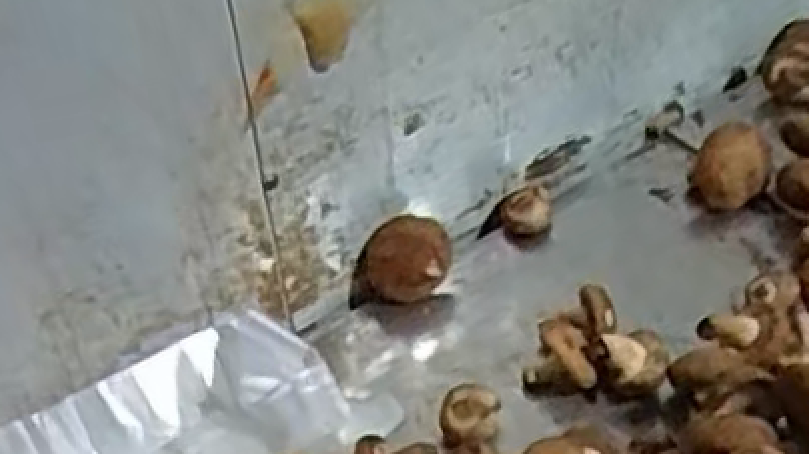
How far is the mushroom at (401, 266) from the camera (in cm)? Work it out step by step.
Edges: (355, 263), (451, 263)
Real size ≈ 6.8 cm
Apparent size = 451 − 355 = 96 px
Focal length ≈ 1210 px
Depth = focal length × real size ÷ apparent size = 1210 × 6.8 ÷ 96 = 85.7 cm
